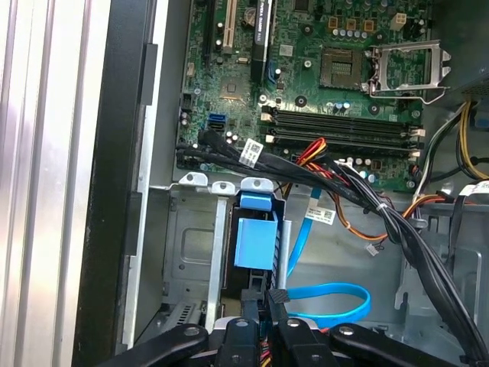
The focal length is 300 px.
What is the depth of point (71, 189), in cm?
32.3
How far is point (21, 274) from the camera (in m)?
0.320
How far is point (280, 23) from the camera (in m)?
0.311
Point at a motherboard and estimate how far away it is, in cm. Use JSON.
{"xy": [279, 73], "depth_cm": 29.7}
